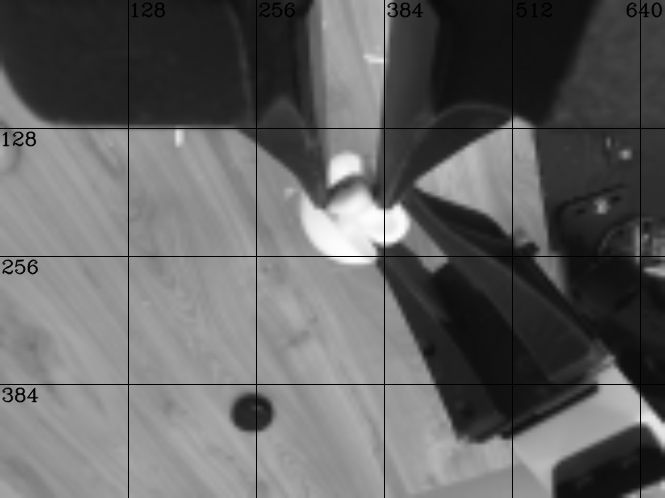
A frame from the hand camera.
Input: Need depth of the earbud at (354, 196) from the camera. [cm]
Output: 13.6 cm, roughly.
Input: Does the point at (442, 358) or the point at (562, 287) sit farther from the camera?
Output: The farther one is the point at (562, 287).
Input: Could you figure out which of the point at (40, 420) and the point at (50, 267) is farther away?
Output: The point at (40, 420) is further away.
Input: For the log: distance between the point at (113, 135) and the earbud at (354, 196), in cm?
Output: Estimated: 29.5 cm.
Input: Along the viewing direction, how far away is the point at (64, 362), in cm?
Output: I'd say 44.2 cm.
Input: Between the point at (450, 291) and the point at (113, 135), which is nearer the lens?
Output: It's the point at (450, 291).
